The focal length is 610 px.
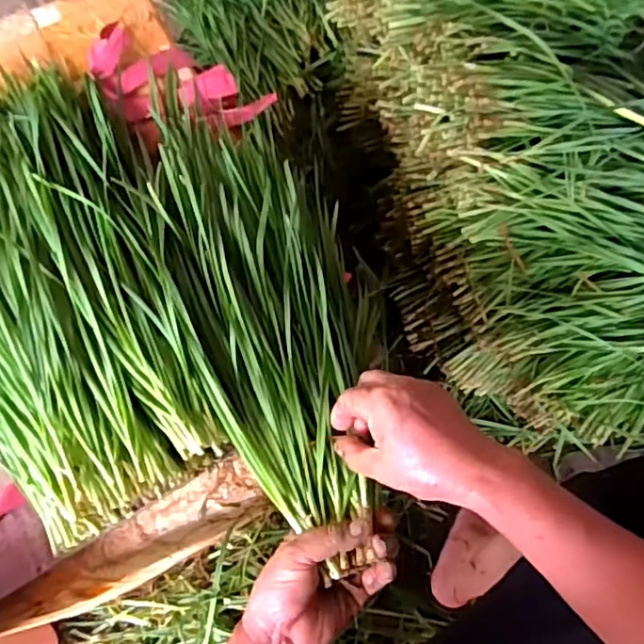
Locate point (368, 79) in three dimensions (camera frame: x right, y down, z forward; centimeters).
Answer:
(6.1, -30.6, 81.8)

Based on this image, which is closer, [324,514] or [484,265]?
[324,514]

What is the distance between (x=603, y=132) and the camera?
70.5cm

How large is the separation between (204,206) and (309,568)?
33.7cm

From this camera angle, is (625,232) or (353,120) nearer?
(625,232)

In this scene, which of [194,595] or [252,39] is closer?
[194,595]

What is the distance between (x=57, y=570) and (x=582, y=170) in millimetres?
667

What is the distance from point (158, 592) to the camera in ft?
2.480

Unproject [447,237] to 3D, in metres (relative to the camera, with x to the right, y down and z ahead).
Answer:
(0.147, -0.095, 0.720)

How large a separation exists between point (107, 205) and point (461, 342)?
1.499 feet

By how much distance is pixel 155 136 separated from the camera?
63.5 centimetres

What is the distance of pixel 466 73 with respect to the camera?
622 mm

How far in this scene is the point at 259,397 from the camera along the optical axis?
0.457 m

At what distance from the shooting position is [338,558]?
39.7 centimetres

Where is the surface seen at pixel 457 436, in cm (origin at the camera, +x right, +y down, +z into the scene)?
(8.4, 7.2, 36.7)

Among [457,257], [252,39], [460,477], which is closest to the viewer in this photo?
[460,477]

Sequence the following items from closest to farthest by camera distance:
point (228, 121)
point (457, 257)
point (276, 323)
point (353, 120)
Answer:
point (276, 323)
point (228, 121)
point (457, 257)
point (353, 120)

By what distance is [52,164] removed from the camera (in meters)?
0.563

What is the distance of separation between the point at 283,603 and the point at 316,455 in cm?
10.4

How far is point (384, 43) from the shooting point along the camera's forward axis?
0.703 metres

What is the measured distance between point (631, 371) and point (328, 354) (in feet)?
1.626

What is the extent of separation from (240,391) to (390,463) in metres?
0.140

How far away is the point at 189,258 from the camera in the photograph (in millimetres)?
533
